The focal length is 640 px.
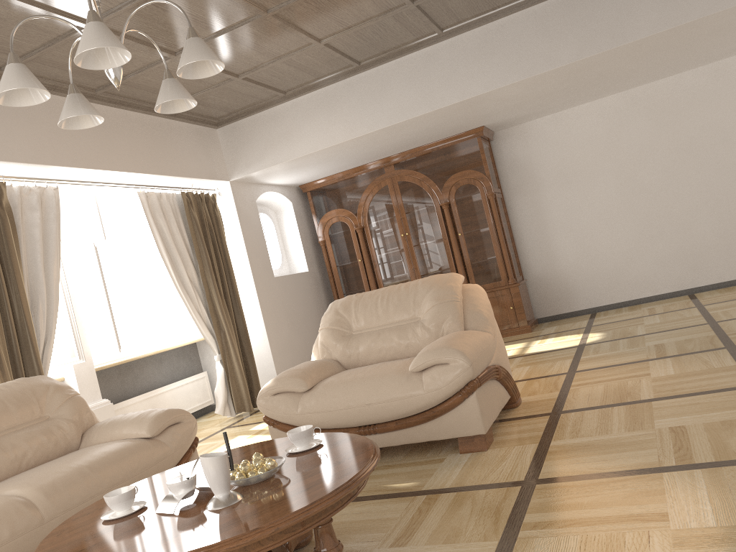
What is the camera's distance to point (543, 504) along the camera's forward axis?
7.79ft

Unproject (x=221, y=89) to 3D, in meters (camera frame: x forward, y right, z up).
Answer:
(5.59, -1.28, 1.64)

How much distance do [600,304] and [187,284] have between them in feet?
14.7

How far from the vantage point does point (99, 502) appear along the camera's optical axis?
2.41 metres

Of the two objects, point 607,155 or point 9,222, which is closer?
point 9,222

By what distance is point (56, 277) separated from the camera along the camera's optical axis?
15.0 feet

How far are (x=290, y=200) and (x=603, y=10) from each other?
3993 mm

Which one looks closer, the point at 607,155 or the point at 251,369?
the point at 251,369

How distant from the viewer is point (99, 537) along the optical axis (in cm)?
196

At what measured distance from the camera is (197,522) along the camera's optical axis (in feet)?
6.16

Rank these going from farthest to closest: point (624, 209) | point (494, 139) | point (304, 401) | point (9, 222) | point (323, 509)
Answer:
point (494, 139)
point (624, 209)
point (9, 222)
point (304, 401)
point (323, 509)

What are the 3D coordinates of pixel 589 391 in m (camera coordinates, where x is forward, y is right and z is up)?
(3.83, 1.33, -0.69)

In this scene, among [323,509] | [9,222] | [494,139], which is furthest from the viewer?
[494,139]

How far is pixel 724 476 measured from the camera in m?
2.23

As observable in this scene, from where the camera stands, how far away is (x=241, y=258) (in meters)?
6.59

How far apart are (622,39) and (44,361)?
4.95m

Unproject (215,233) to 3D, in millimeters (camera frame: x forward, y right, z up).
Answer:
(6359, -1517, 427)

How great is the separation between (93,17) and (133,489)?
1.52m

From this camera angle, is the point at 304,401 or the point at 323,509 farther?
the point at 304,401

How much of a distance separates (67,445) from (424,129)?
14.4ft

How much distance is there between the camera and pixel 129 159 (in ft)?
17.3

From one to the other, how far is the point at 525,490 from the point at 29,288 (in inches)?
142

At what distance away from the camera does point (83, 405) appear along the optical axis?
3559 mm
